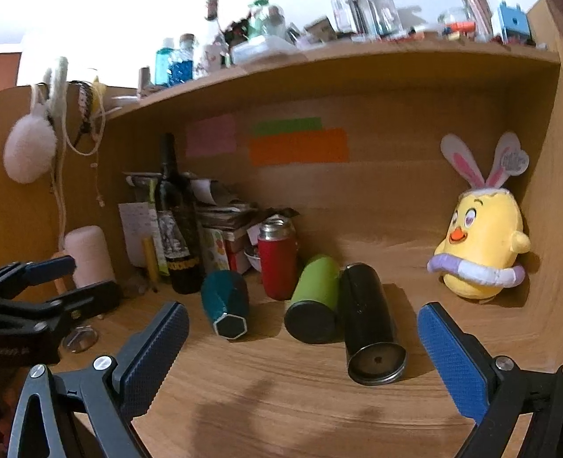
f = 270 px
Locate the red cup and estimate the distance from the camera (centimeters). (x=279, y=260), 43 cm
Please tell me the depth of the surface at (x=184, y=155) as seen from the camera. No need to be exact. approx. 64 cm
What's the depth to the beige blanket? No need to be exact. I don't see any beige blanket in this image.
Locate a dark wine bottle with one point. (x=177, y=223)
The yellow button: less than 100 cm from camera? I don't see any yellow button in this image.
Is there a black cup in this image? yes
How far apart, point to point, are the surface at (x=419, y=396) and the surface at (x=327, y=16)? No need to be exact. approx. 66 cm
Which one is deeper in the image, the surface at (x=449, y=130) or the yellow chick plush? the surface at (x=449, y=130)
